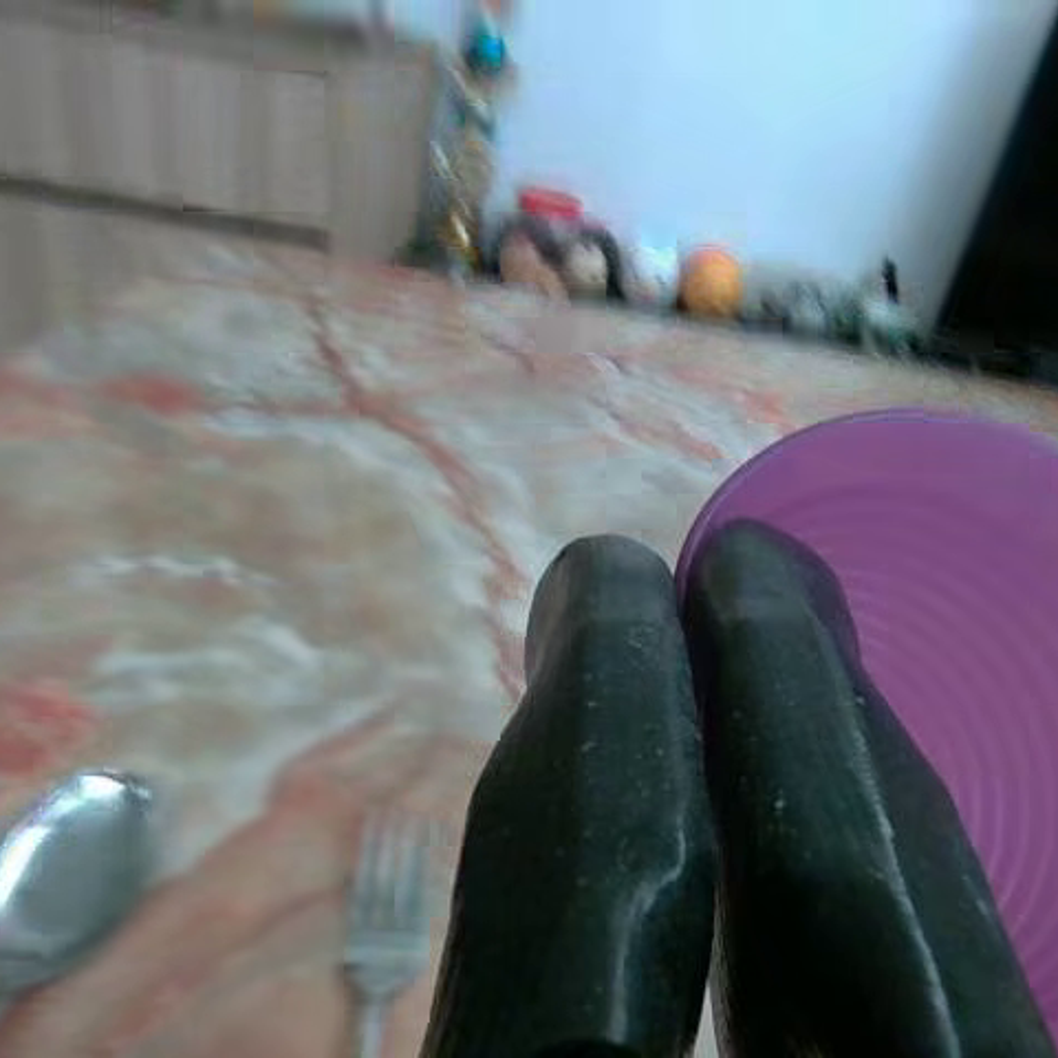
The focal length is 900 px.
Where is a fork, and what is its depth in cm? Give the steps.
Location: (380, 884)
Opposite edges: (346, 935), (427, 942)
Apparent size = sqrt((427 - 346)^2 + (942 - 935)^2) = 81 px
Physical size: about 2.4 cm
Depth = focal length * physical size / apparent size = 900 * 2.4 / 81 = 26.7 cm
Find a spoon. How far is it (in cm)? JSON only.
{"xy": [56, 871], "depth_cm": 24.1}
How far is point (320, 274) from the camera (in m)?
0.78
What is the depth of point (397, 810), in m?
0.30
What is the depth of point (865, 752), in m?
0.06
